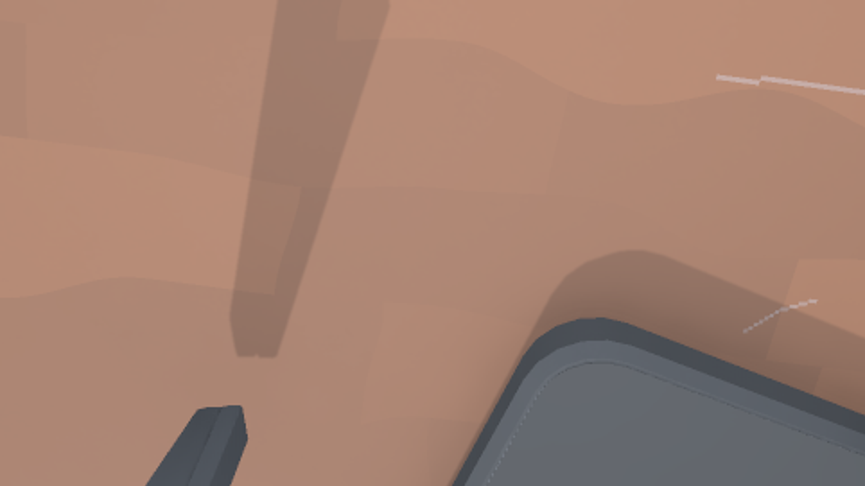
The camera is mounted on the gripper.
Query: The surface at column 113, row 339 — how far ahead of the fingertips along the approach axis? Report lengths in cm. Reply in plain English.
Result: The surface at column 113, row 339 is 0.6 cm ahead.
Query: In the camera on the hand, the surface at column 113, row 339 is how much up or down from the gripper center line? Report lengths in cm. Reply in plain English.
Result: The surface at column 113, row 339 is 0.9 cm up.
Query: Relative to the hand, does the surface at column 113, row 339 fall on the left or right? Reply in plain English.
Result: Left, judging by the image.
